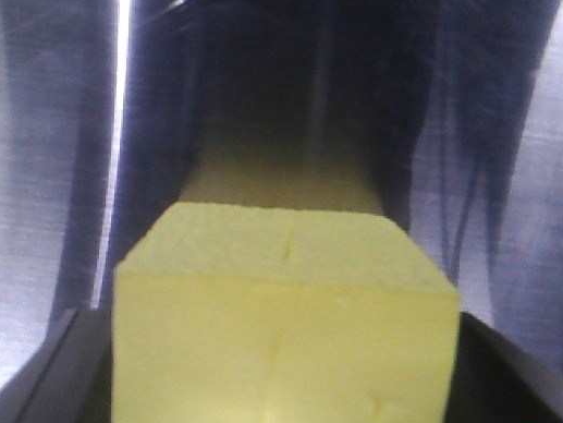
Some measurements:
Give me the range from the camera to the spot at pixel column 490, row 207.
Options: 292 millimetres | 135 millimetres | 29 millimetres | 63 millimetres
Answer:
135 millimetres
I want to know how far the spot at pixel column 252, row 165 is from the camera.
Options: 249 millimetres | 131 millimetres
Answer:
131 millimetres
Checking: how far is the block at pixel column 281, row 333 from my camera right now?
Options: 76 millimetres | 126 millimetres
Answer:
76 millimetres
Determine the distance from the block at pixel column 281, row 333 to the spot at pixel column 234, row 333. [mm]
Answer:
7 millimetres
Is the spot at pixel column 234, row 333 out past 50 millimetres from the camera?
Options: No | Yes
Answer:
Yes
